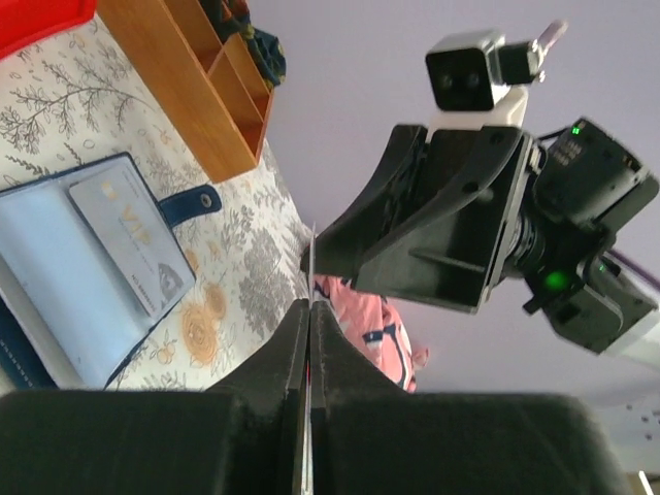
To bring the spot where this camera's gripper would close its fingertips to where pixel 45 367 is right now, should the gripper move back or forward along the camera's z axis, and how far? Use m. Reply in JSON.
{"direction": "forward", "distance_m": 0.032}

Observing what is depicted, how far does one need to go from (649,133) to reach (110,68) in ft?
2.224

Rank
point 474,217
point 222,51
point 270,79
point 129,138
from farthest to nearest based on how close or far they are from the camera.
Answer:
point 270,79 > point 222,51 > point 129,138 > point 474,217

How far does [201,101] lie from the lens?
0.370 meters

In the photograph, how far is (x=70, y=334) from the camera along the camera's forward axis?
0.638ft

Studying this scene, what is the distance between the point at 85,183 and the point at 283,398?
0.720 ft

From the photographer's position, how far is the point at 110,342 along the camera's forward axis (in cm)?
22.0

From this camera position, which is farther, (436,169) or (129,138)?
(129,138)

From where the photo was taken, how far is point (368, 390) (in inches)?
2.92

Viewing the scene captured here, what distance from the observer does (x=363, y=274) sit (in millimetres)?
200

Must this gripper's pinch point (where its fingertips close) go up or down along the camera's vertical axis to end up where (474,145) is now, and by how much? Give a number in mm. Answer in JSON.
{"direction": "up", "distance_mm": 74}

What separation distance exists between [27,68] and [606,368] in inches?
34.03

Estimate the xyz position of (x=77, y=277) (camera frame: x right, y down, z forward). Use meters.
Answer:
(-0.124, 0.015, 0.213)

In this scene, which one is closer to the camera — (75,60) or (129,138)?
(75,60)

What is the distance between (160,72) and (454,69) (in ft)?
0.759

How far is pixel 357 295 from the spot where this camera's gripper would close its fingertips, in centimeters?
43.5

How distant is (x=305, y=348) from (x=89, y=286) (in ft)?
0.541

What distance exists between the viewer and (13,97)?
8.86 inches

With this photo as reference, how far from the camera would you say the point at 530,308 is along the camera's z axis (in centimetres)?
33.6

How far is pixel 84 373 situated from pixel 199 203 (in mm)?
152

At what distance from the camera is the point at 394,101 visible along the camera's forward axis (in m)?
0.652

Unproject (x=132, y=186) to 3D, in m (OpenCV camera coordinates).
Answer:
(-0.124, -0.039, 0.275)

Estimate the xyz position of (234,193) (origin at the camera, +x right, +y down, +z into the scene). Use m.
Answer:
(-0.101, -0.057, 0.466)

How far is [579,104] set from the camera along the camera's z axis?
62.5 cm

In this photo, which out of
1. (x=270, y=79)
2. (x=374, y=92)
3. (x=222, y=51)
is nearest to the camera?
(x=222, y=51)

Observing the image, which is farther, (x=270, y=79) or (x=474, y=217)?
(x=270, y=79)

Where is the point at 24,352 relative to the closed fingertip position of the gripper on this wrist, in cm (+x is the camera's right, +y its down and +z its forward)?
(-11.9, 2.3, 2.7)
